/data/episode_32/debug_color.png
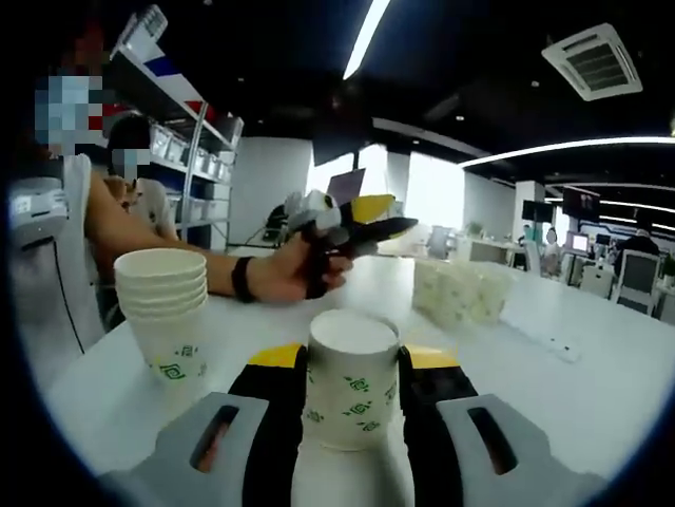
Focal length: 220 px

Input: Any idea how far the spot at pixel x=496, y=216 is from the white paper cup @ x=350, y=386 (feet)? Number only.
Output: 22.3
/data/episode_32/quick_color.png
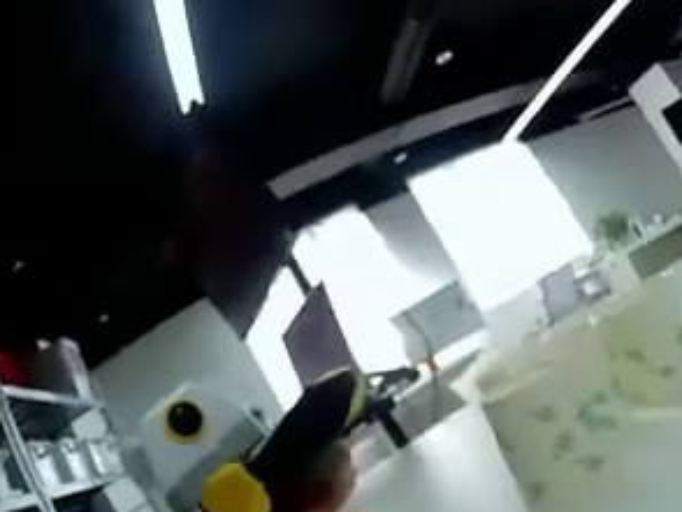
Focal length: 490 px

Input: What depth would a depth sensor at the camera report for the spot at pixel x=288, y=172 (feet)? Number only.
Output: 14.0
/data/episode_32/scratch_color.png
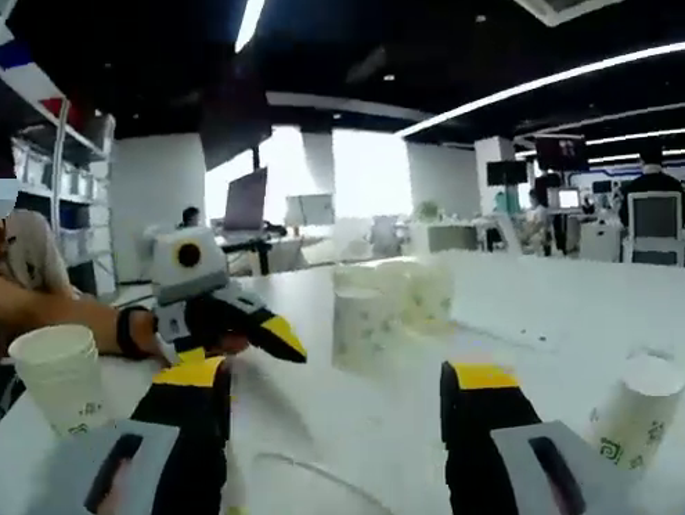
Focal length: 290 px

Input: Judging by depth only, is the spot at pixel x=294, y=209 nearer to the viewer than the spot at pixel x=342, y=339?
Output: nope
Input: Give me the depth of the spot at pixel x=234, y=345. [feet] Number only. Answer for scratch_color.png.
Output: 0.9
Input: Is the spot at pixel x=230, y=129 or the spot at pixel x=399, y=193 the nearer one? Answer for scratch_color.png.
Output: spot at pixel x=230, y=129
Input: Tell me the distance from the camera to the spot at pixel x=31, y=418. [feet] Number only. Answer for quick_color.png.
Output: 8.3
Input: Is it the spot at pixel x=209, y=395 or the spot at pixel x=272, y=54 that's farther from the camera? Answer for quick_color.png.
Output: spot at pixel x=272, y=54
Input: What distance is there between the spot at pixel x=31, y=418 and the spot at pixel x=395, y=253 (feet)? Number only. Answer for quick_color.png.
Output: 11.5
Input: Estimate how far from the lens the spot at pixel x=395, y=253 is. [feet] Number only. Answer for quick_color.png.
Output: 15.7
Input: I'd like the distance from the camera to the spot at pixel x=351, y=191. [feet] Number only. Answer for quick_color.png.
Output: 16.5
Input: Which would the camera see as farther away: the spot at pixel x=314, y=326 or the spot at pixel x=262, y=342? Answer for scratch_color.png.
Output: spot at pixel x=314, y=326
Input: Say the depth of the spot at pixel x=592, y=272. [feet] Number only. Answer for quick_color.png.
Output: 12.3
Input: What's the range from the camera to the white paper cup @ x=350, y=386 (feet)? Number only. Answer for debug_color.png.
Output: 0.3
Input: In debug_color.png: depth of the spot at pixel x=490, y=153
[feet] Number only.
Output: 13.1
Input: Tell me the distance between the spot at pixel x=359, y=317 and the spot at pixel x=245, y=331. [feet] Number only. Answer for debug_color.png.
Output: 0.6
